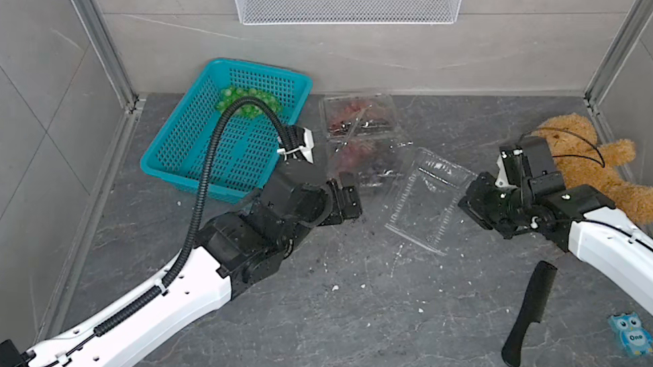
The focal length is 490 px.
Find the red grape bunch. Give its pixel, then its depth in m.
(363, 119), 1.084 m
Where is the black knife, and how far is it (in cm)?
(511, 353), 84.0 cm
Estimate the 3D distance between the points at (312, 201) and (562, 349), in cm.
58.3
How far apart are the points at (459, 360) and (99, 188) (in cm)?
84.5
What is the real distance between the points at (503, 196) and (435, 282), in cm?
27.4
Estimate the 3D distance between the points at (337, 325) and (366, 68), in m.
0.603
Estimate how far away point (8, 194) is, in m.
0.840
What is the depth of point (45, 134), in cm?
93.4
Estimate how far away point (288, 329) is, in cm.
86.8
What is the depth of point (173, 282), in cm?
49.0
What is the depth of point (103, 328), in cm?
43.5
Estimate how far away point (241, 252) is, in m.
0.524
